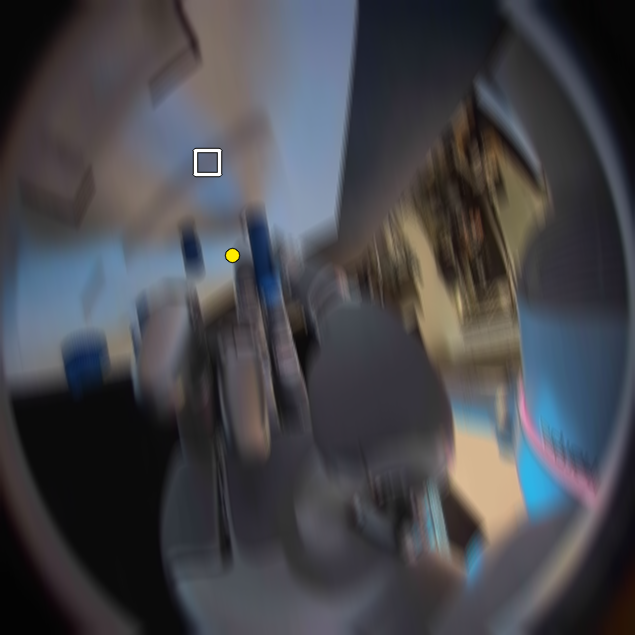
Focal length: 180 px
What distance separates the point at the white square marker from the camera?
6.7 cm.
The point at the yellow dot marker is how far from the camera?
15.2 cm.
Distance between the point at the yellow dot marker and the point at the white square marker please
8.9 cm.
